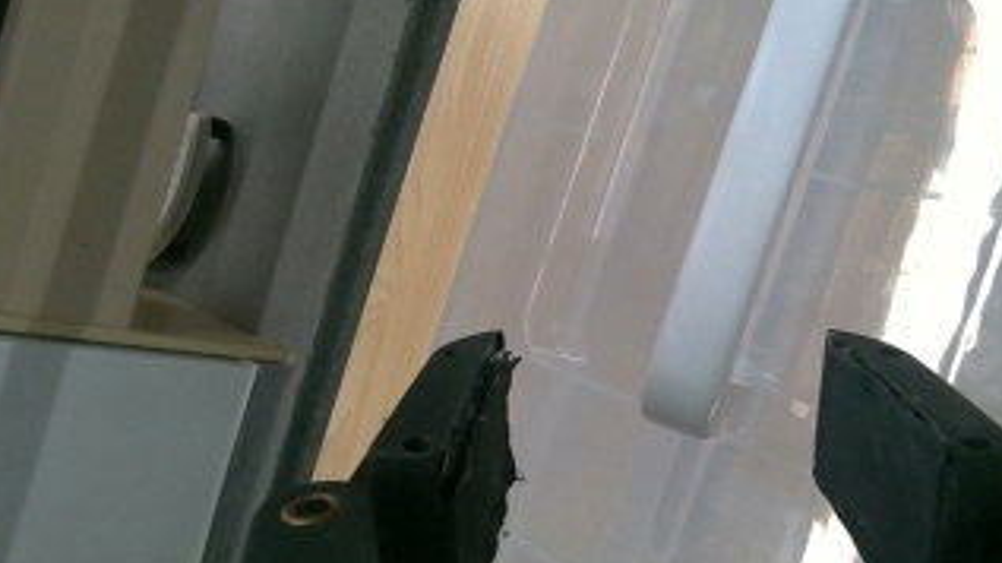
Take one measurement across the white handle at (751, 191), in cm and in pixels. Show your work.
True size ≈ 1.3 cm
Edge pixels: (711, 177), (786, 203)
Size in the image = √((786 − 711)² + (203 − 177)²) = 79 px
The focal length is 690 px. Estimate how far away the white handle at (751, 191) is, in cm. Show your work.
Depth = focal length × true size / size in the image = 690 × 1.3 / 79 = 11.4 cm
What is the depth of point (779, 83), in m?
0.112
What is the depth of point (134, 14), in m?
1.129
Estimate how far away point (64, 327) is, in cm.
115.0
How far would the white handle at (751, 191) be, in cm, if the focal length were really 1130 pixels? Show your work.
Depth = focal length × true size / size in the image = 1130 × 1.3 / 79 = 18.6 cm
